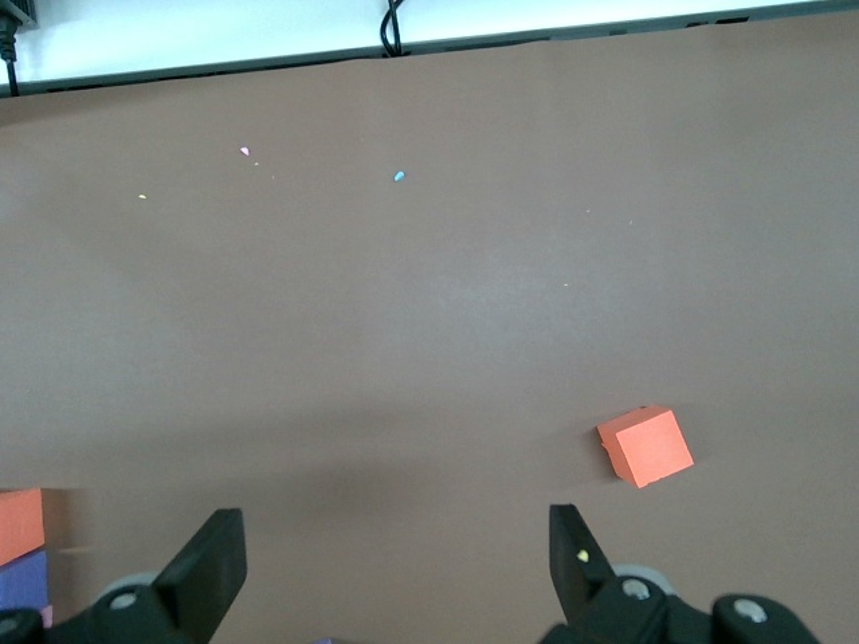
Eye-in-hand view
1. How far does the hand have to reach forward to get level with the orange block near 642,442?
13.2 inches.
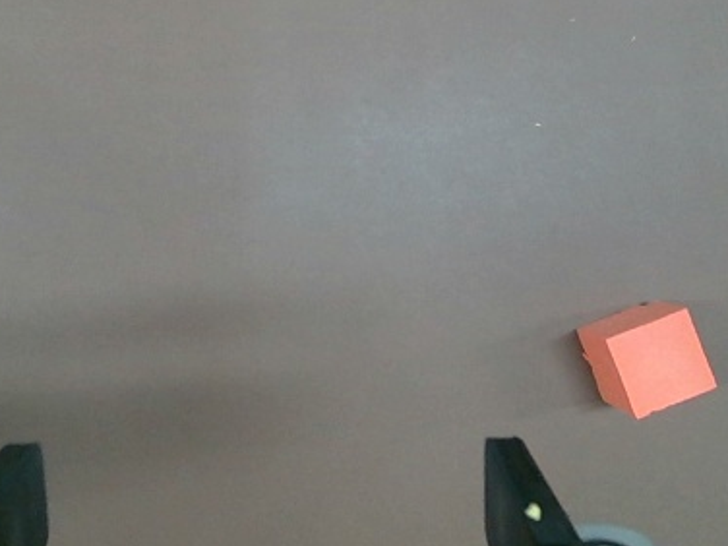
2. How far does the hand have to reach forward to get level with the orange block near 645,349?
13.3 inches.
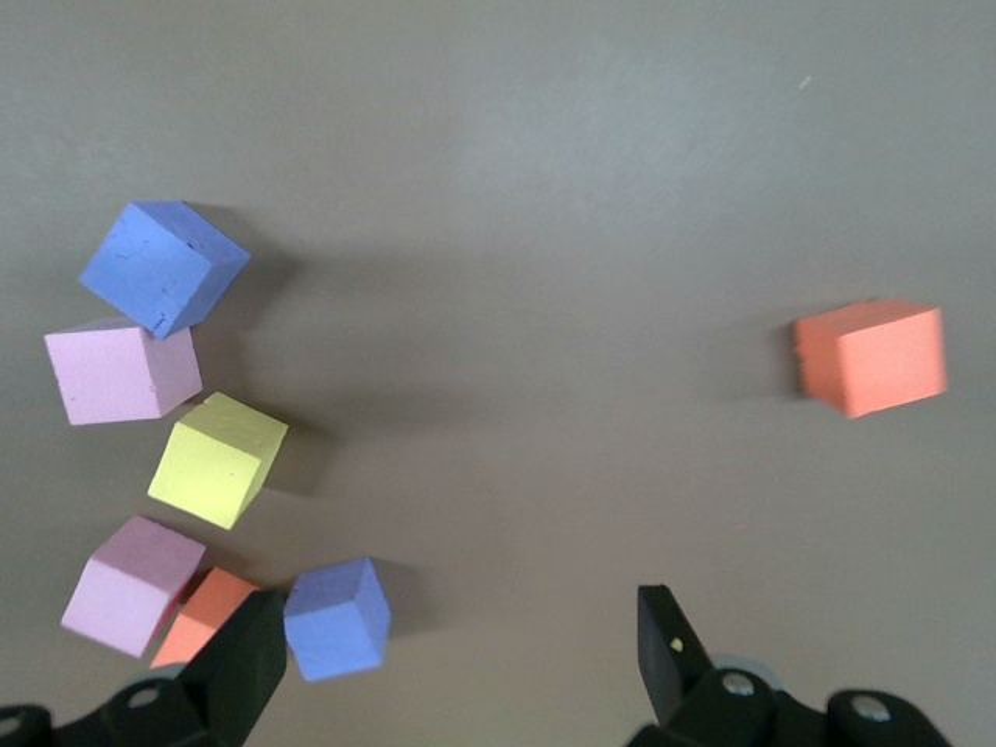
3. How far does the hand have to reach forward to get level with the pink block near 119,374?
8.7 inches.
